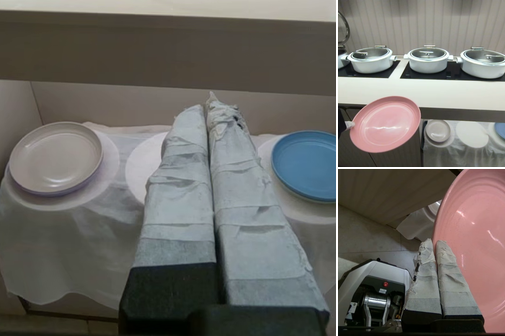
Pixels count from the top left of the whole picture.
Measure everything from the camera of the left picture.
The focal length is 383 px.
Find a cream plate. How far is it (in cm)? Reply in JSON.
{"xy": [55, 157], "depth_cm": 81.4}
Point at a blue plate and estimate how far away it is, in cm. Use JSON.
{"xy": [318, 164], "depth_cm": 80.1}
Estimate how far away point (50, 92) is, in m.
0.930
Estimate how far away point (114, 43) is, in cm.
44.1
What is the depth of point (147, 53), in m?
0.447
